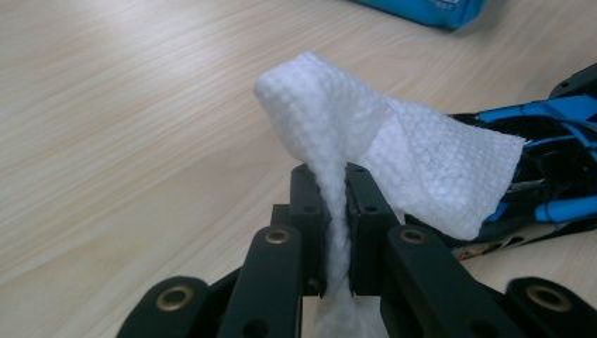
- Where along the depth axis is the spot at pixel [242, 107], counting from the camera? Roughly is fine.
- About 0.18 meters.
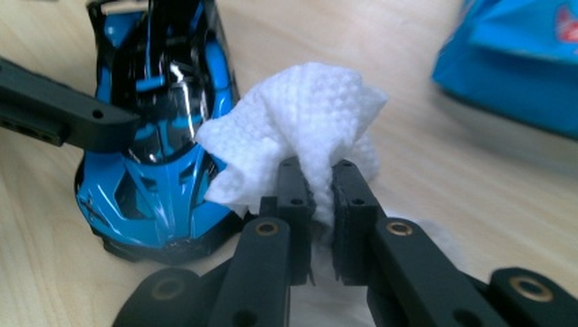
- Where along the depth axis is the spot at pixel [552, 215], counting from the camera? Roughly is fine.
- About 0.12 meters.
